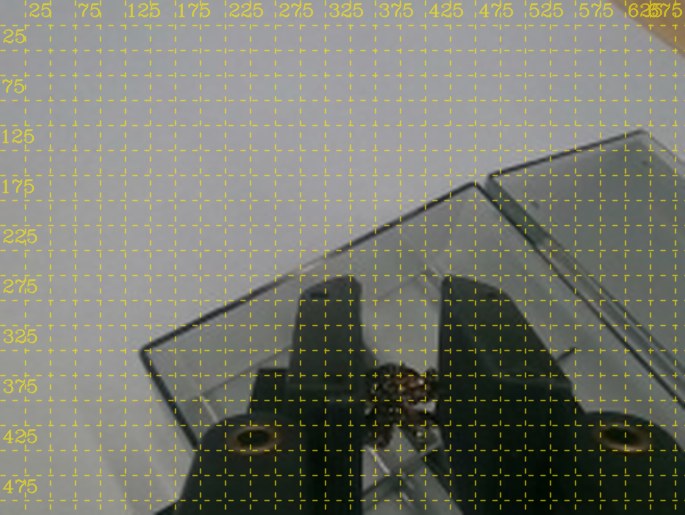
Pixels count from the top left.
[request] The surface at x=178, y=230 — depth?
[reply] I'd estimate 25.5 cm.
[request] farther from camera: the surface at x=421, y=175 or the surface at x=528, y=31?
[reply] It would be the surface at x=528, y=31.
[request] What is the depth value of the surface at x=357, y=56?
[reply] Roughly 32.7 cm from the viewpoint.
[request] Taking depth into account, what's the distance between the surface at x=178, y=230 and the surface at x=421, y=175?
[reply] The distance is about 10.6 cm.
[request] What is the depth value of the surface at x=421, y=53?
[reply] The surface at x=421, y=53 sits about 33.4 cm away.
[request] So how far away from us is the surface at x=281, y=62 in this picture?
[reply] I'd say 31.8 cm.
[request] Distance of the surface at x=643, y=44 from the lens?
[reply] Its depth is about 35.7 cm.
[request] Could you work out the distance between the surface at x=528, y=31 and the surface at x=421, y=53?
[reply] Straight line: 6.4 cm.
